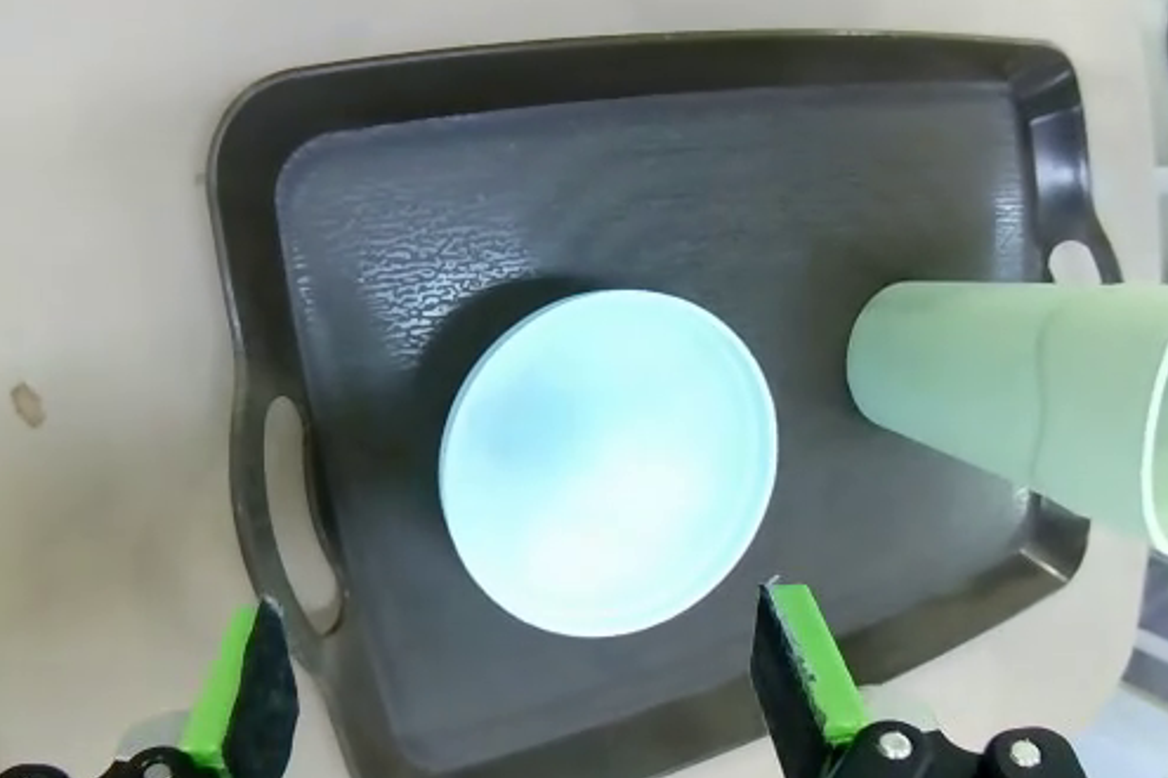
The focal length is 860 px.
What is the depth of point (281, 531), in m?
0.29
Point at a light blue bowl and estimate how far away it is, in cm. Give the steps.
Pixel: (607, 460)
Endpoints: (608, 291), (608, 637)
Apparent span = 637 - 291 = 346 px
Actual span: about 11.3 cm
Depth = focal length * actual span / apparent span = 860 * 11.3 / 346 = 28.1 cm
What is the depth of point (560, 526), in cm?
26.2
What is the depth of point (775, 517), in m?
0.36
